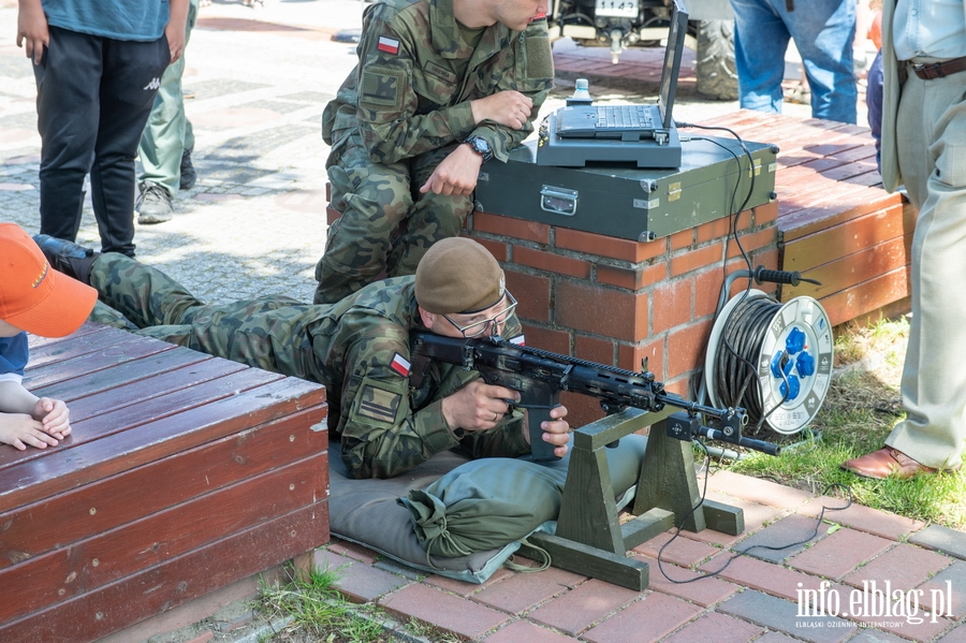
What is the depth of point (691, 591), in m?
6.000
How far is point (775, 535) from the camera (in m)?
6.548
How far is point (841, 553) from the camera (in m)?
6.385
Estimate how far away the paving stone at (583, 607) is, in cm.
581.3
